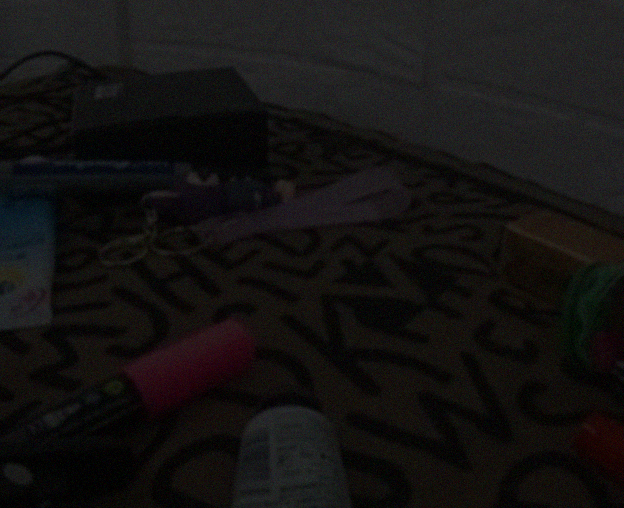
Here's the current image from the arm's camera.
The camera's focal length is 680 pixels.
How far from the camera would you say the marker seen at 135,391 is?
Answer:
0.172 m
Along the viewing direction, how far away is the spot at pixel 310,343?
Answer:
0.208 m
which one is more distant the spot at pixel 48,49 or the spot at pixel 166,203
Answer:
The spot at pixel 48,49
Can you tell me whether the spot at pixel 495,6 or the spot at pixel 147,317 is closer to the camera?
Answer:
The spot at pixel 147,317
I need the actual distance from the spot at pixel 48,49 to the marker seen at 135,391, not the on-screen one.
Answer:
0.570 m
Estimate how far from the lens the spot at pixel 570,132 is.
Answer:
0.345 m
